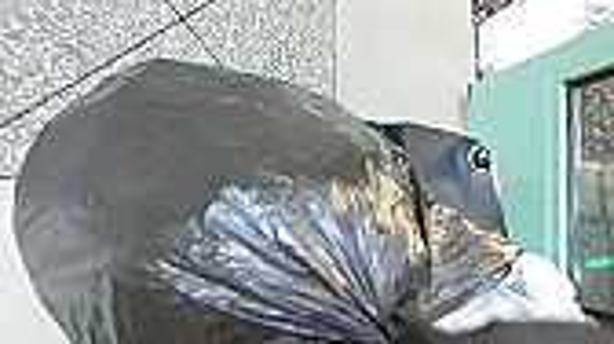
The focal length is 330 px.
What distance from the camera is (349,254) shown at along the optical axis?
12.8 centimetres

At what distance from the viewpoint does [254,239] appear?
0.129 m

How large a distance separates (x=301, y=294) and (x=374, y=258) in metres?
0.032

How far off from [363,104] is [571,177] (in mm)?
652

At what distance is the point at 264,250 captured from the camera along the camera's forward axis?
0.127 m

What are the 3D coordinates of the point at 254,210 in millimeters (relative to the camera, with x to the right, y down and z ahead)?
(-21, 15, 133)

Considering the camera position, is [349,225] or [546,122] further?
[546,122]

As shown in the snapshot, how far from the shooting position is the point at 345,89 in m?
0.963

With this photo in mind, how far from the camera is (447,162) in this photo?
2.179ft

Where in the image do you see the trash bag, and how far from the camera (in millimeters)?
(228, 203), 136 millimeters

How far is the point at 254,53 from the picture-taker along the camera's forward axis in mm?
877

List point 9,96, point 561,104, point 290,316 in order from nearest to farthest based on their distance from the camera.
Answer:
point 290,316
point 9,96
point 561,104

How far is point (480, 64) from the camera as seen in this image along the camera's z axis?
1.316m

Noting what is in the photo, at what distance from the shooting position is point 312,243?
0.420 ft

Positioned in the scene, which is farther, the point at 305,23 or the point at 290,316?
the point at 305,23

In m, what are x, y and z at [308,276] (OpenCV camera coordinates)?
(0.001, 0.039, 0.124)

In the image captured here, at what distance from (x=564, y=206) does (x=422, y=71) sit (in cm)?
58.6

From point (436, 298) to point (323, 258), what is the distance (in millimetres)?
53
